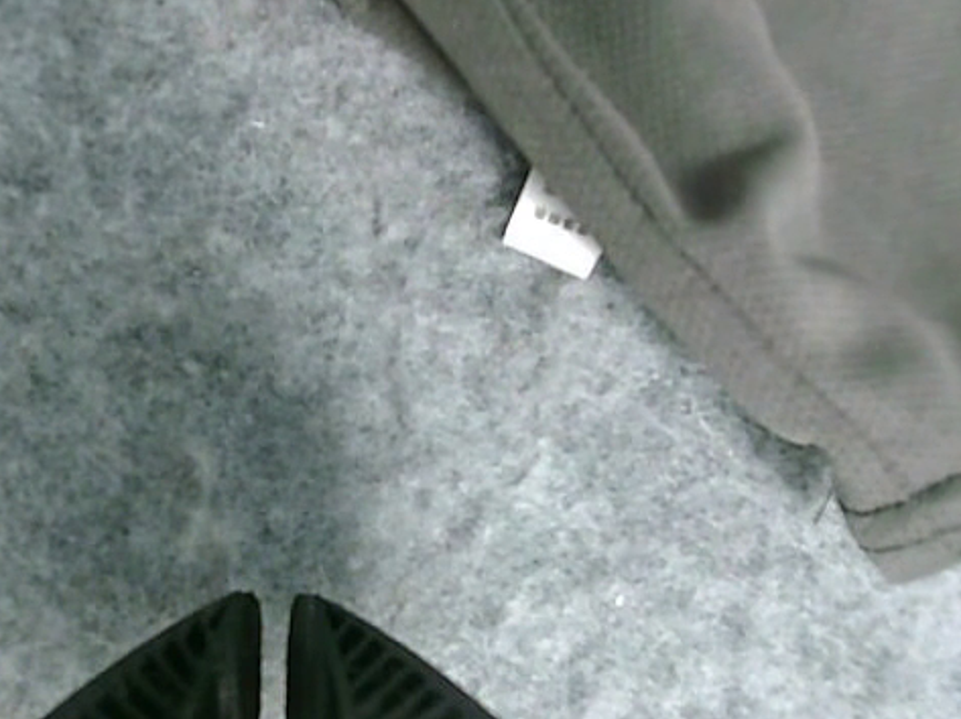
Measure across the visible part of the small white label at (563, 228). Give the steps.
True span ≈ 1.4 cm
Edges: (514, 206), (599, 245)
Span in the image = √((599 - 514)² + (245 - 206)²) = 94 px
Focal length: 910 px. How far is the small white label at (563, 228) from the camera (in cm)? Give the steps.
Distance = focal length × true span / span in the image = 910 × 1.4 / 94 = 13.6 cm
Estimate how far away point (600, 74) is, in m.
0.14
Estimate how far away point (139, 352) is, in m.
0.13
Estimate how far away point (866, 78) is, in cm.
14.5
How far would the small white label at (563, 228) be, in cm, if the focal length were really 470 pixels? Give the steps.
Distance = focal length × true span / span in the image = 470 × 1.4 / 94 = 7.0 cm
